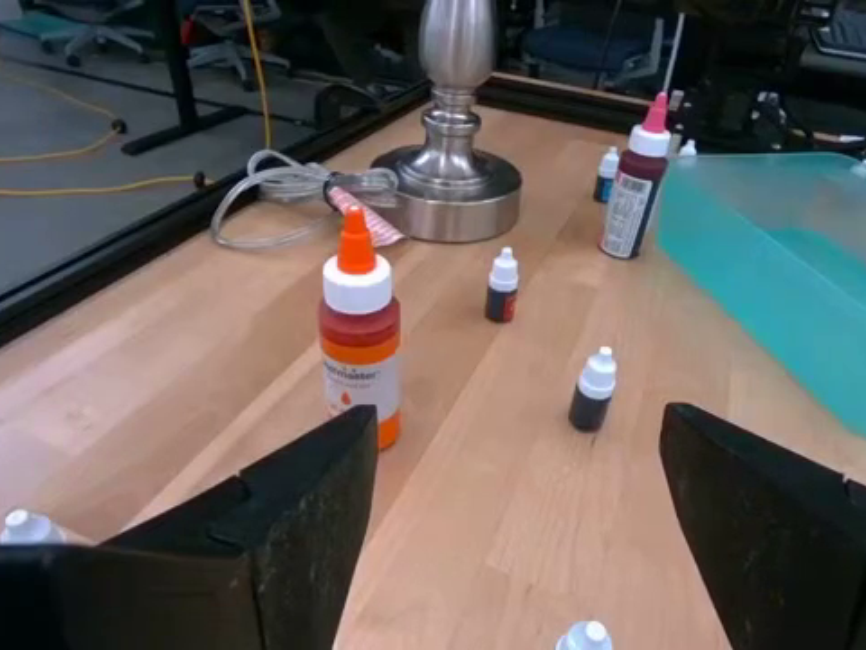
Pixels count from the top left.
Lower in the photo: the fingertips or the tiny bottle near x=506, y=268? the fingertips
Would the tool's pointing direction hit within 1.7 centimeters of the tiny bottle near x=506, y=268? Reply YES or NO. NO
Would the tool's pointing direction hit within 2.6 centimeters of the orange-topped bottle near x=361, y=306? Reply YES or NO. NO
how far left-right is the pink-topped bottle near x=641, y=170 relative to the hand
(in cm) right: 10.8 centimeters
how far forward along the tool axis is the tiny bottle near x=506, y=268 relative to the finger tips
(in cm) 25.3 centimeters
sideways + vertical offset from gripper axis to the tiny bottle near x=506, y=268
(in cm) right: 0.9 centimeters; down: 3.0 centimeters
